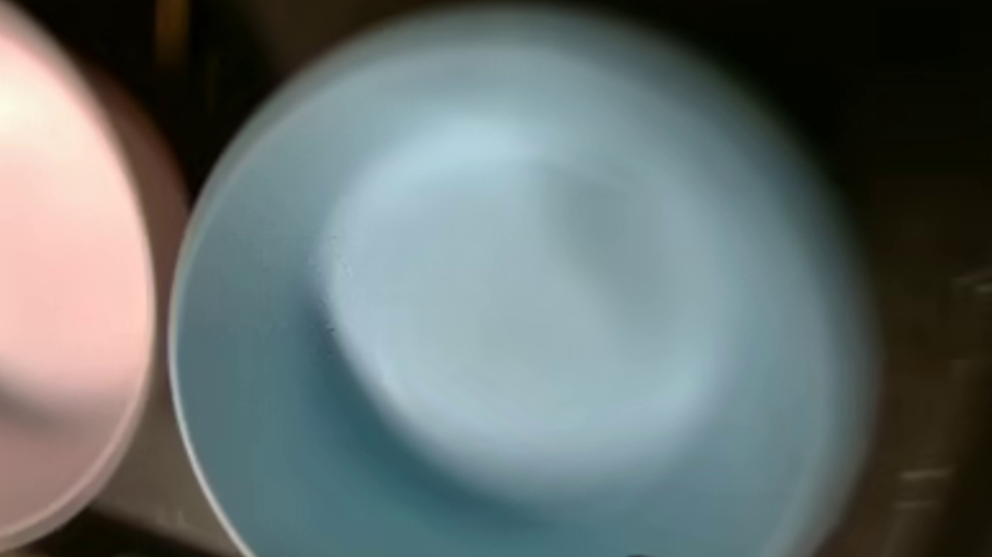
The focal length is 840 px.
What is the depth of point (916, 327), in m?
0.178
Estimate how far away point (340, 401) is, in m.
0.206
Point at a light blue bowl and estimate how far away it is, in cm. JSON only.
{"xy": [522, 342], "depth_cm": 19.7}
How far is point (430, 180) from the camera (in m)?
0.189
